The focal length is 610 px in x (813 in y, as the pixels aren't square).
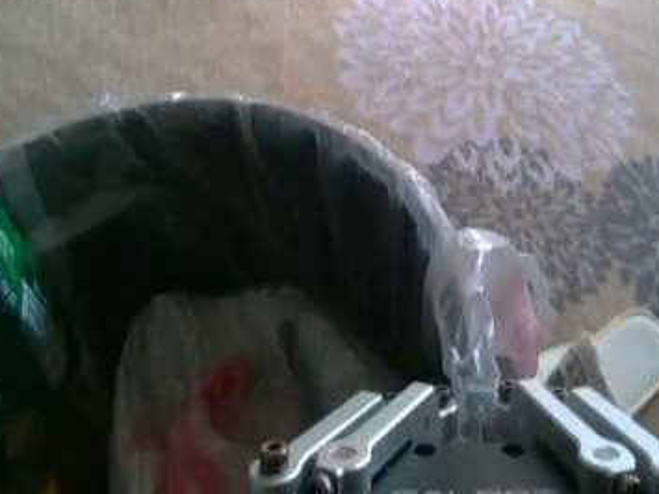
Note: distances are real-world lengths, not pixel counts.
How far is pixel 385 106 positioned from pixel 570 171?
0.314 m

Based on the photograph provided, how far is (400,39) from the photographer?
1111 millimetres

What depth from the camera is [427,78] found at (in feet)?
3.417

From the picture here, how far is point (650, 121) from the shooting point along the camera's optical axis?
103.7cm

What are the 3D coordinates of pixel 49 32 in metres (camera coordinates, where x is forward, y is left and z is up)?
(1.025, 0.445, 0.261)

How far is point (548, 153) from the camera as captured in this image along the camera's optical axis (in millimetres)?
949

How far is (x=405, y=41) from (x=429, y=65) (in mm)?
69

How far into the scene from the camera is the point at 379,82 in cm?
102.2

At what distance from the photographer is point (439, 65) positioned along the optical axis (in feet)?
3.519

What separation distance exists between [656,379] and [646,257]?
0.197 m

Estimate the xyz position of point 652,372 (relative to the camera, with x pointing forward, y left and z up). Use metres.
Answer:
(0.688, -0.387, -0.115)

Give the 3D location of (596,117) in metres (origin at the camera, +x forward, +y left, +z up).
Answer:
(1.025, -0.481, 0.173)

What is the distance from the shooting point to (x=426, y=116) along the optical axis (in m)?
0.977

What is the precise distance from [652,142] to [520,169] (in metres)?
0.283

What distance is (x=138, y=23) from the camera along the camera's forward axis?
3.483ft

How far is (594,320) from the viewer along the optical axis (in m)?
0.755
